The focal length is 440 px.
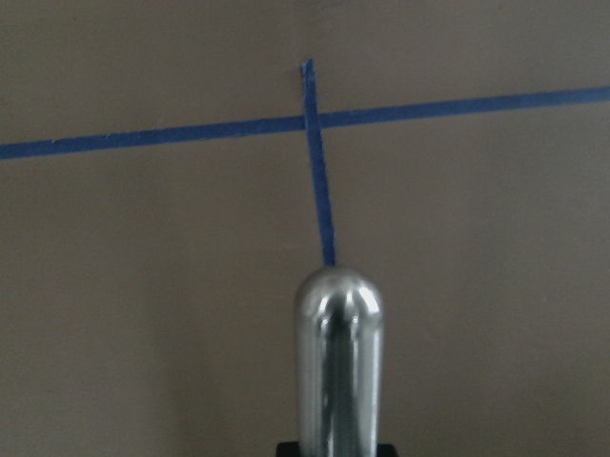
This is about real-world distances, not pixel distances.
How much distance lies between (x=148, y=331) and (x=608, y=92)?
0.320 meters

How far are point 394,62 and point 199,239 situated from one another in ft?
0.523

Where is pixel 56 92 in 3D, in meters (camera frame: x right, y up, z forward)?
(-0.149, 0.083, 0.266)

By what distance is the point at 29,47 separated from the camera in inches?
10.33

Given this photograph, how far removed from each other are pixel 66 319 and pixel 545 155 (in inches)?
12.45

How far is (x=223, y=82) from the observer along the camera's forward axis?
0.862 feet

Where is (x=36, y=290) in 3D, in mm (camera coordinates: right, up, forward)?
(-171, -38, 282)

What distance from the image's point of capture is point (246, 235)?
0.275 meters

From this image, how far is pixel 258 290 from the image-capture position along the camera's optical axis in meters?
0.279

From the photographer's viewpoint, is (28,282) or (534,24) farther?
(28,282)

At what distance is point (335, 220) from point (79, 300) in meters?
0.171

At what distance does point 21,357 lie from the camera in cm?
28.8

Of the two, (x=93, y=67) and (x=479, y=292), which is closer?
(x=93, y=67)

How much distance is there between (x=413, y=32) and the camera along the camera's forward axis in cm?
26.3

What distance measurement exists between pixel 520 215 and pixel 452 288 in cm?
6.3

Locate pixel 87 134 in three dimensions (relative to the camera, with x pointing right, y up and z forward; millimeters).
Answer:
(-132, 59, 269)

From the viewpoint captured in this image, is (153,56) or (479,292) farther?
(479,292)

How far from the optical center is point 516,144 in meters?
0.267

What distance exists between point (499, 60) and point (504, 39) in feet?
0.040

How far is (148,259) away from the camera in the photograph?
0.911ft

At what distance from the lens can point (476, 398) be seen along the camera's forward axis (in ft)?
0.975
